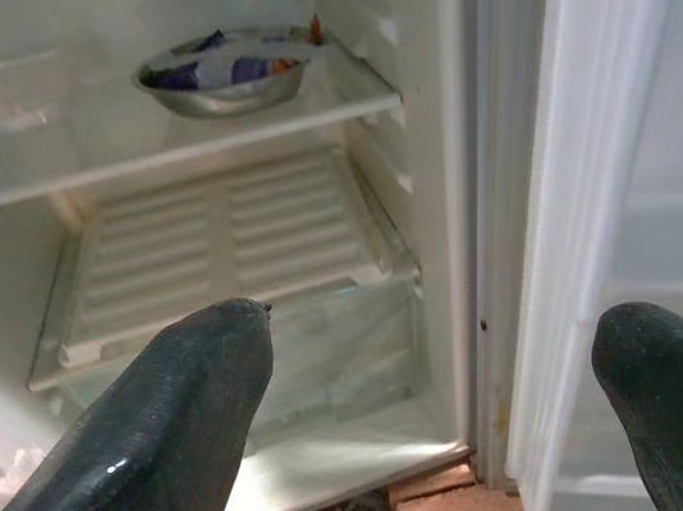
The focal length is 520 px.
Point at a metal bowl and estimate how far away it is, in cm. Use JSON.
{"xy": [227, 74], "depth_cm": 41.9}
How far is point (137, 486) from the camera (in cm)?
5.7
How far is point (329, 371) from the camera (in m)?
0.62
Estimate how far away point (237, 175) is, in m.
0.67
